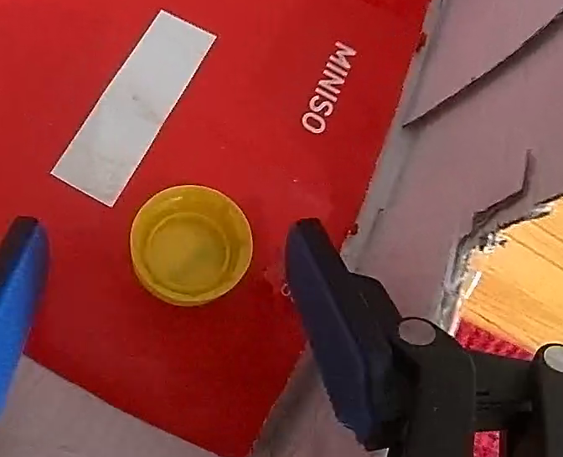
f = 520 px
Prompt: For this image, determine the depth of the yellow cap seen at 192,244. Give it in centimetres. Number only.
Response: 14.0

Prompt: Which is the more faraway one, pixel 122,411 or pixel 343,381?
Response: pixel 122,411

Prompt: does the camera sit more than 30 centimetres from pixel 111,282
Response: Nope.

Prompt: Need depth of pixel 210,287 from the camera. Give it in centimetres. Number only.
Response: 13.8

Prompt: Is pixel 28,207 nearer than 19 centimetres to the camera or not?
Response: Yep.

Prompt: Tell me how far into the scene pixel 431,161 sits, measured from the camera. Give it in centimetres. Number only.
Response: 14.4

